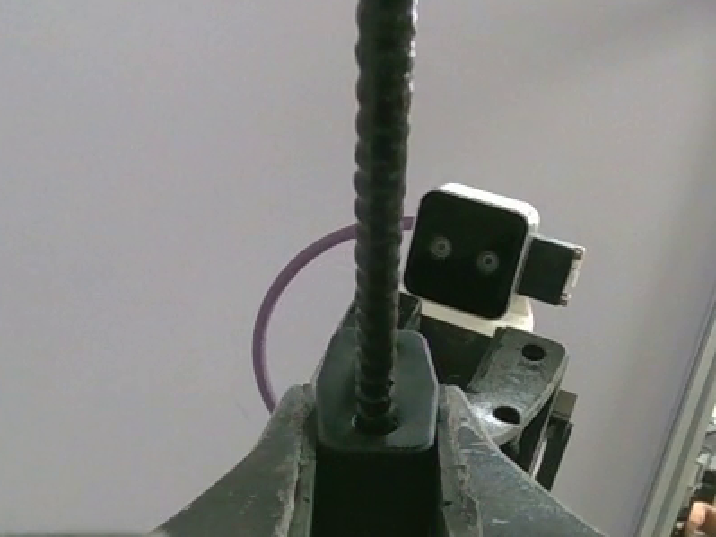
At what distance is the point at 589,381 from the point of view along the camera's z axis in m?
0.785

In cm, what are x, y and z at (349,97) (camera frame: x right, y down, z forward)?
(-0.8, -17.0, 78.5)

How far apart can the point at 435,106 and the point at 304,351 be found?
0.281 meters

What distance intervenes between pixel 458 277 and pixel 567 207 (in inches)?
21.08

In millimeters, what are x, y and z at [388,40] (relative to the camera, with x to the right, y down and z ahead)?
(3, -24, 84)

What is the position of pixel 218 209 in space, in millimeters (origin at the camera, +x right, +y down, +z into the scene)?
(-141, -59, 796)

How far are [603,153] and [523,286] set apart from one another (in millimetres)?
543

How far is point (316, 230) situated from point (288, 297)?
0.243ft

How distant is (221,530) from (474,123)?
727 millimetres

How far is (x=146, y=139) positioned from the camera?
0.795 meters

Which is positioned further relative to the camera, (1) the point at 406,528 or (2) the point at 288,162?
(2) the point at 288,162

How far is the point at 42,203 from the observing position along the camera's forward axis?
2.631ft

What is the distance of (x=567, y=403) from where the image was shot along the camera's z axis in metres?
0.243

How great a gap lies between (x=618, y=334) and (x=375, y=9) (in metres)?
0.753

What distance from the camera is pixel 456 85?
77.3cm

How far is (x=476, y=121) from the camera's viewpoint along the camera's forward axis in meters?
0.775

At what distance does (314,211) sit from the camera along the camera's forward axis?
792 millimetres

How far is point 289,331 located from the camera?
79.9cm

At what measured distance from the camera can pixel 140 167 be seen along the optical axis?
31.36 inches

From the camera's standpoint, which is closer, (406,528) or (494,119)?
(406,528)

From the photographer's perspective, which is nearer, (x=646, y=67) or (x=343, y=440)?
(x=343, y=440)
